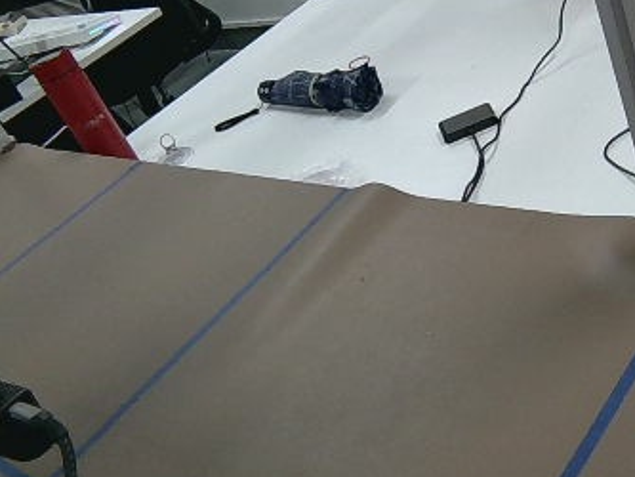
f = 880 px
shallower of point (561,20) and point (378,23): Point (561,20).
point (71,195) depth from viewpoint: 122 centimeters.
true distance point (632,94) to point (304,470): 34 centimeters.
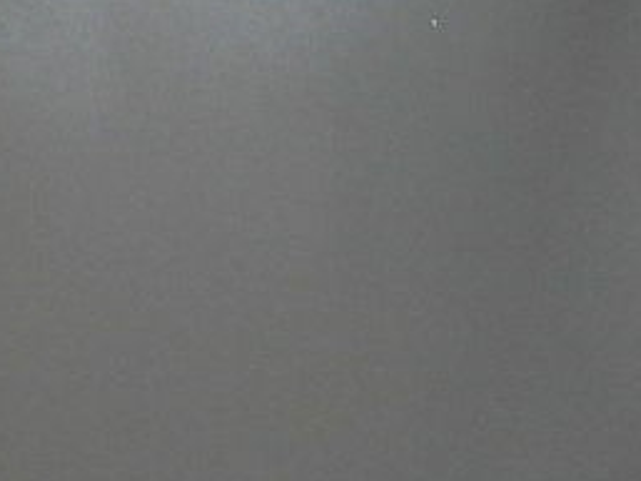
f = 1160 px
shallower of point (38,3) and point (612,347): Point (38,3).
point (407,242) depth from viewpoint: 41 centimeters.
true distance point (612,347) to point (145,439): 18 centimeters.
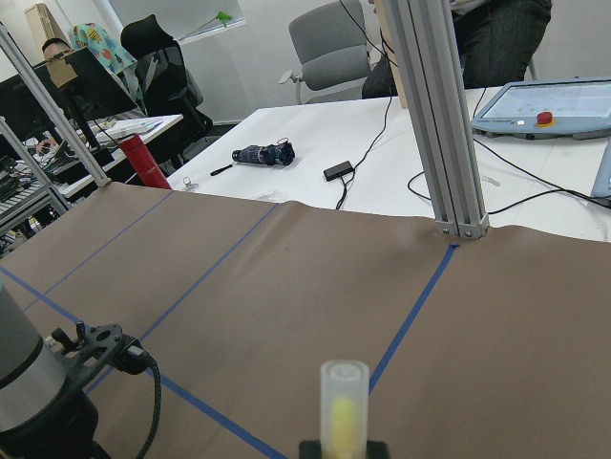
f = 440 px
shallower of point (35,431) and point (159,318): Point (35,431).
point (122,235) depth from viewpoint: 107 centimeters.
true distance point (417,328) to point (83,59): 195 centimeters.
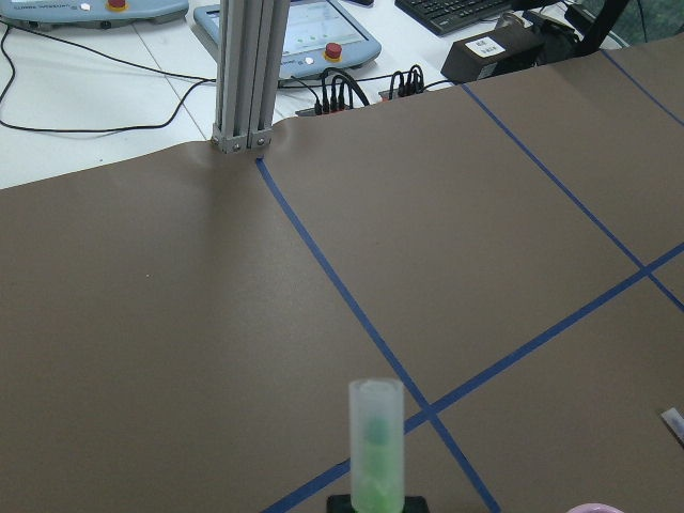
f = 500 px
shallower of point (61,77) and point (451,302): Point (451,302).
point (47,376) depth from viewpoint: 41 centimeters.
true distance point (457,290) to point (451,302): 2 centimeters.
